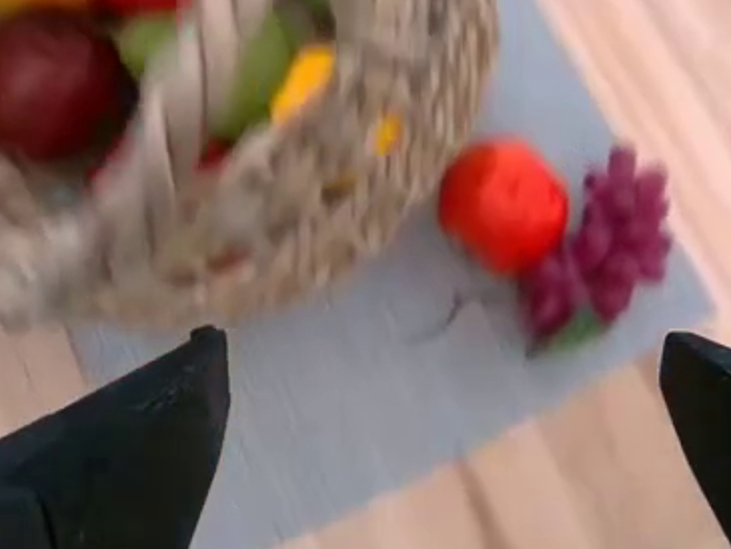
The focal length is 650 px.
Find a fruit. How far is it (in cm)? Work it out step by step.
Position in the image: (51, 83)
Edges: (52, 11), (52, 159)
Size in the image = 159 - 11 = 148 px
True size ≈ 8.0 cm
Depth = focal length * true size / size in the image = 650 * 8.0 / 148 = 35.1 cm
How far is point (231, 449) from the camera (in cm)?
36.1
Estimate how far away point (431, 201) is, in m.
0.412
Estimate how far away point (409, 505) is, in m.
0.362
